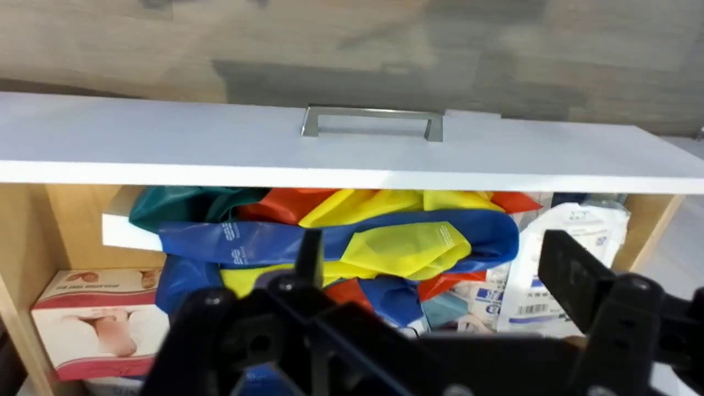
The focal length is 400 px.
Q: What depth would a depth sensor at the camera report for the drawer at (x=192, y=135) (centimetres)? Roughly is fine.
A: The drawer at (x=192, y=135) has a depth from the camera of 38cm.
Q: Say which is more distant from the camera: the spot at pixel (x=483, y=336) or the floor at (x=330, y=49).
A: Comparing the spot at pixel (x=483, y=336) with the floor at (x=330, y=49), the object at greater depth is the floor at (x=330, y=49).
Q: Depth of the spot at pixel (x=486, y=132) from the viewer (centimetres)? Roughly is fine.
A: Relative to the camera, the spot at pixel (x=486, y=132) sits at a depth of 47cm.
